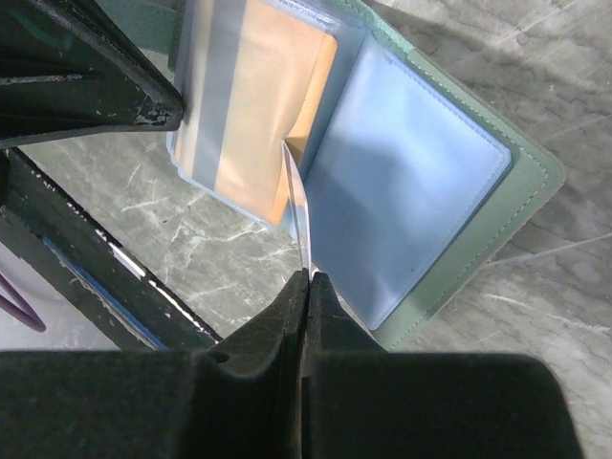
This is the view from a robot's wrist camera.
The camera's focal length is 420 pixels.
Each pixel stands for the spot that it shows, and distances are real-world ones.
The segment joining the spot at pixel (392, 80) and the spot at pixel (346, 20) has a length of 1 in.
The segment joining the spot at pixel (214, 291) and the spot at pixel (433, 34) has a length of 8 in.
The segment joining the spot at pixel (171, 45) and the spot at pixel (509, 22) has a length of 5 in.
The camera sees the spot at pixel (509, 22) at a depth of 5 in.
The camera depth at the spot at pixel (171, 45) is 7 in.
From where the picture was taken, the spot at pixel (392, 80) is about 5 in away.
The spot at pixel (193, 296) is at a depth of 11 in.
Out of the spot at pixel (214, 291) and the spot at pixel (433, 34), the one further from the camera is the spot at pixel (214, 291).
